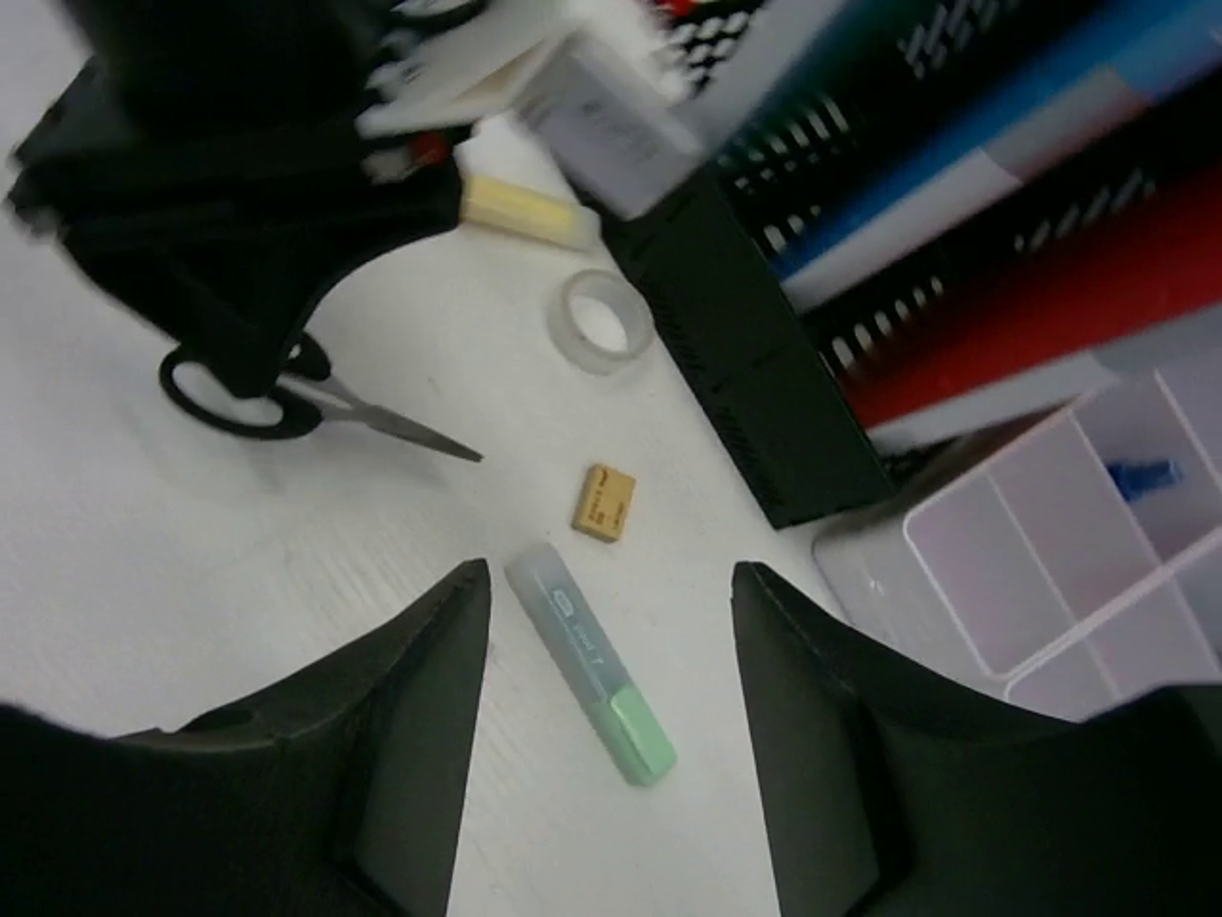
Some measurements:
Estimate the physical length of the green highlighter from the picture. Give it in meters. No need to be exact.
~0.12 meters.
how long is the thing, the small tan eraser
Give it in meters. No need to be exact.
~0.03 meters.
Taking depth into account, what's the distance between the green highlighter at column 589, row 663 and the small tan eraser at column 604, row 503 in meters? No need to be exact.
~0.07 meters.
